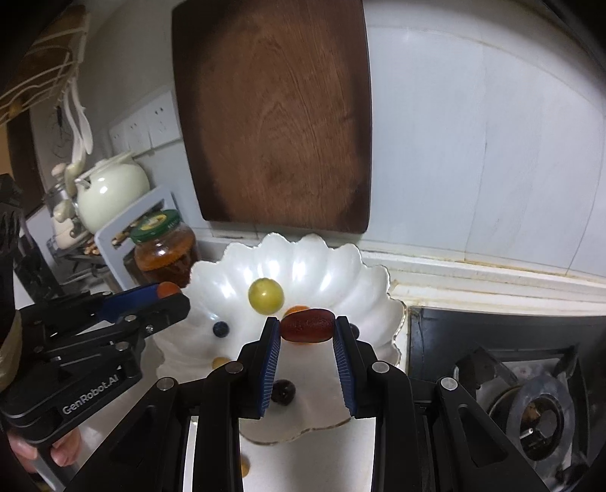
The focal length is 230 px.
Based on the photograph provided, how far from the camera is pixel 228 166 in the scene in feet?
0.95

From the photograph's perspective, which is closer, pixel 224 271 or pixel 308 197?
pixel 308 197

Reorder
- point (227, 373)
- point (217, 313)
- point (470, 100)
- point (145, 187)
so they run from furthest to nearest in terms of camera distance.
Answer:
1. point (145, 187)
2. point (217, 313)
3. point (470, 100)
4. point (227, 373)

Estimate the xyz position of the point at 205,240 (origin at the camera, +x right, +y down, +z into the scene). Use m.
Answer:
(-0.196, -0.039, 0.425)

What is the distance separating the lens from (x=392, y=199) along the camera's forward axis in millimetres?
284

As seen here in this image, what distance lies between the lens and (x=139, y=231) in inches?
10.37

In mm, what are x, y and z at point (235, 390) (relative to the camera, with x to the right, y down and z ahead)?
(-24, 44, 67)

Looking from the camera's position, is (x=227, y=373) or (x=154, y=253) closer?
(x=227, y=373)

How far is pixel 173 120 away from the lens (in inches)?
11.33

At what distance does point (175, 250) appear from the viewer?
0.927 feet

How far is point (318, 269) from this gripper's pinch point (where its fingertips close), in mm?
213

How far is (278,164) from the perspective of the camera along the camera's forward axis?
0.27 meters

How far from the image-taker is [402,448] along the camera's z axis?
0.04 m

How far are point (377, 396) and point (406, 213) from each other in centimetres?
27.2

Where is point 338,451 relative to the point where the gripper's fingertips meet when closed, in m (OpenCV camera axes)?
(0.030, 0.148, 0.039)

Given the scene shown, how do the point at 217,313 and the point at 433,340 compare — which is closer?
the point at 433,340

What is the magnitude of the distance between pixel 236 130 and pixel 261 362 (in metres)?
0.28

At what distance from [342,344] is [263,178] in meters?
0.25

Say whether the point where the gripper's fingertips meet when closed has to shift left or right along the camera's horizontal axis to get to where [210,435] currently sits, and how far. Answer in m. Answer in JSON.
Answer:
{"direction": "left", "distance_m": 0.026}

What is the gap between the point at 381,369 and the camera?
0.234 ft

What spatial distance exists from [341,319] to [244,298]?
24.3 centimetres

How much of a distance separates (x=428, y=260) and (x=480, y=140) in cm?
18.8

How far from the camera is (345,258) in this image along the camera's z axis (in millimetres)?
317

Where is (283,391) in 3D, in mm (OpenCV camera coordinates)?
(-22, 128, 201)

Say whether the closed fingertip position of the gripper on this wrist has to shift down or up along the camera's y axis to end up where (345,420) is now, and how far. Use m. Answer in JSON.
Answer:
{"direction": "down", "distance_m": 0.079}

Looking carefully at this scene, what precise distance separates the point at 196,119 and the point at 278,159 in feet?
0.46

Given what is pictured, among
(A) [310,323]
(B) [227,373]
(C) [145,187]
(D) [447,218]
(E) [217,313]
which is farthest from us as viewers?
(C) [145,187]
